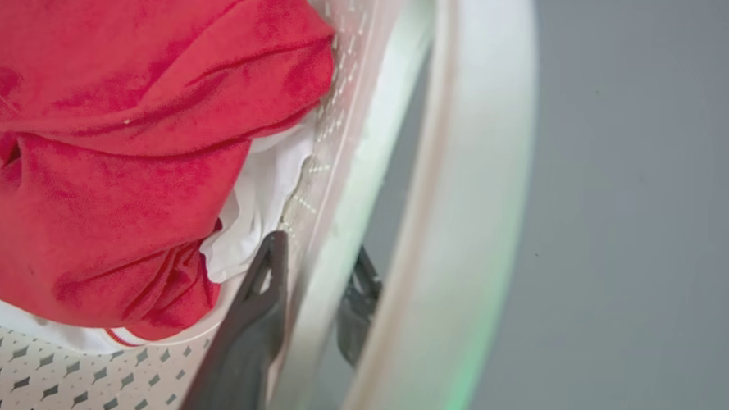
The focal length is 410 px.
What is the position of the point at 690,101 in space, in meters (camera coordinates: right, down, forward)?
(0.362, -0.115, 0.498)

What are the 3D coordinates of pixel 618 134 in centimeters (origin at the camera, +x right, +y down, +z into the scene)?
(27.5, -7.7, 48.2)

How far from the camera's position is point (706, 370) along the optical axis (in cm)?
45.3

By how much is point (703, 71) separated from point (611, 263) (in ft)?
0.820

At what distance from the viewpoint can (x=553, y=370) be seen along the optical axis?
0.429 meters

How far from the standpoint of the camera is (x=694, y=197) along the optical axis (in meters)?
0.485

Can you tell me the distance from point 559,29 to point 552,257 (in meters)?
0.251

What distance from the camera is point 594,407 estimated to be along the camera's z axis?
42.8 centimetres

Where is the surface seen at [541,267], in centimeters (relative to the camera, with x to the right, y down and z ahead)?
(18.2, 6.6, 44.6)

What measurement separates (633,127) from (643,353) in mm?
242

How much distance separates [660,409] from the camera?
1.436ft

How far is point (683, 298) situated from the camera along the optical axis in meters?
0.464

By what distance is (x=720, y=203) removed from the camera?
0.488 m

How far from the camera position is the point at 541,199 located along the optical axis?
1.509 ft

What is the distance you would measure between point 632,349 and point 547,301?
10.2 centimetres

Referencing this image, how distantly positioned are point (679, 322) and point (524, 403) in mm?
190

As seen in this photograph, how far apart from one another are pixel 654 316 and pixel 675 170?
16.1 cm

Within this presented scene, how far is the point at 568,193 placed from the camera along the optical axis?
0.466 meters
